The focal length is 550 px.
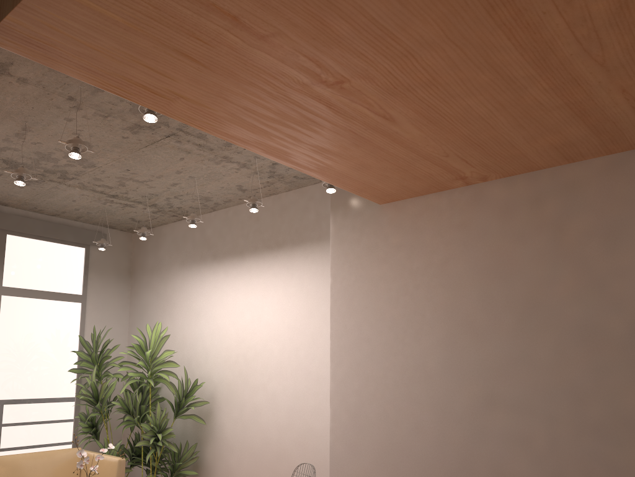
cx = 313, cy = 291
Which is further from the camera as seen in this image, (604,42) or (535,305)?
(535,305)

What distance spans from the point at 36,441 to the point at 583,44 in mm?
6442

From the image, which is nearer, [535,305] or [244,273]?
[535,305]

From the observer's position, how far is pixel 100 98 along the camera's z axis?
3.65m

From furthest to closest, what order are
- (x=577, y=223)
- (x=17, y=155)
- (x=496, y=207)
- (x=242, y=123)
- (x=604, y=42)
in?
(x=17, y=155), (x=496, y=207), (x=577, y=223), (x=242, y=123), (x=604, y=42)

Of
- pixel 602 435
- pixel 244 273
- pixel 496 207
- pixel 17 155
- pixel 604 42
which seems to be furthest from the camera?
pixel 244 273

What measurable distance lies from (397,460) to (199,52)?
8.94 feet

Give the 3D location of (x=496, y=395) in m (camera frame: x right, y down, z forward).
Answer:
(1.08, 0.61, 3.23)

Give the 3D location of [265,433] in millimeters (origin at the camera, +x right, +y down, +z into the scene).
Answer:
(-472, 1391, 5389)

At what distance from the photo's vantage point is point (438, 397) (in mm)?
3469

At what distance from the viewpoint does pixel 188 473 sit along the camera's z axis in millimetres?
5706

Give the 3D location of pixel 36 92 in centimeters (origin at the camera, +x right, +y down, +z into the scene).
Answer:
(-181, -130, 358)

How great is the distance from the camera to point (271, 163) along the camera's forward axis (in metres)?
4.80

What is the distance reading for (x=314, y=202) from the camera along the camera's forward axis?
17.4ft

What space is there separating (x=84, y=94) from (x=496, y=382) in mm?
3190

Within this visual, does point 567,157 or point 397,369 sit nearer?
point 567,157

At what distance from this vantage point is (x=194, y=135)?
423 centimetres

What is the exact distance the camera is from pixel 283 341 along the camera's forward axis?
538 cm

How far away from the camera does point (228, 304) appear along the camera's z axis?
596cm

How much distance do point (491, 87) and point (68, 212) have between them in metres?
5.45

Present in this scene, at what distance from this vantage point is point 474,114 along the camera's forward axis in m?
2.52

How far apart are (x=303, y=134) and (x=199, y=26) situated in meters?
0.94

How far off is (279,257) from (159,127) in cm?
187
